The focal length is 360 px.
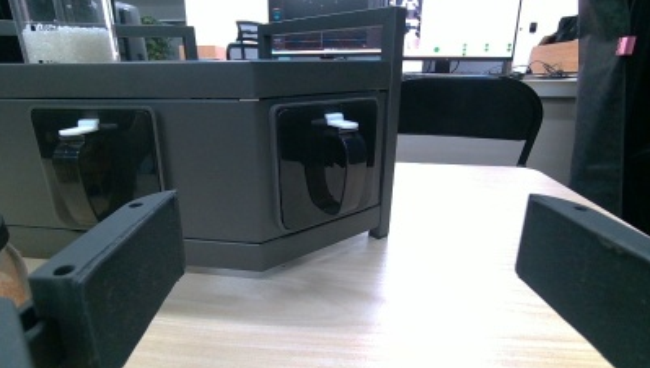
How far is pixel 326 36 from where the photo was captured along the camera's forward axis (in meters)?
1.967

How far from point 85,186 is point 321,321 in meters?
0.136

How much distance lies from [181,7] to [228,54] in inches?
69.38

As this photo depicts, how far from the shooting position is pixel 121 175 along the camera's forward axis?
7.44 inches

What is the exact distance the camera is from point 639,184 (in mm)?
1207

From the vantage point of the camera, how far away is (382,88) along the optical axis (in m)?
0.225

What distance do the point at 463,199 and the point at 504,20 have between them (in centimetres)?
176.8

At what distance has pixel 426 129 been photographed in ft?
3.448

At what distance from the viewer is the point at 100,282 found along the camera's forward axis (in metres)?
0.060

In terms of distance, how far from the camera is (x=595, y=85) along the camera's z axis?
122.4 cm

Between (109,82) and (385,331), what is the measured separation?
18.8cm

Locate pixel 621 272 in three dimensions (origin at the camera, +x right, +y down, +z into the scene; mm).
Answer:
(57, 17, 69)

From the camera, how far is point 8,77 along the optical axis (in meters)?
0.189

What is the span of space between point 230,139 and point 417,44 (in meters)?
1.900

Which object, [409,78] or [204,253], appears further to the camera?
[409,78]

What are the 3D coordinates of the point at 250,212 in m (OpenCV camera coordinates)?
(-0.041, 0.016, 0.193)

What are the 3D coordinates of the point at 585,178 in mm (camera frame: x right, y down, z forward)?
(874, -19, 1201)

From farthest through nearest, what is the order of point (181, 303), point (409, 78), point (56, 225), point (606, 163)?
point (606, 163) > point (409, 78) > point (56, 225) > point (181, 303)

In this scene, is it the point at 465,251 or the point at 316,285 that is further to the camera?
the point at 465,251

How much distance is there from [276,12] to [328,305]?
6.781ft

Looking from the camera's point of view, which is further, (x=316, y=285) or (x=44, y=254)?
(x=44, y=254)

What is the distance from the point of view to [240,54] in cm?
277.8

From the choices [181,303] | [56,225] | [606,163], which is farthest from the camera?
[606,163]
